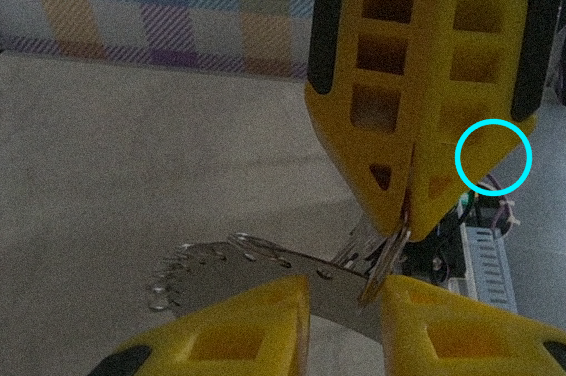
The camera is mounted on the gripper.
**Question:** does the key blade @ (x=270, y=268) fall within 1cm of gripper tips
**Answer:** No.

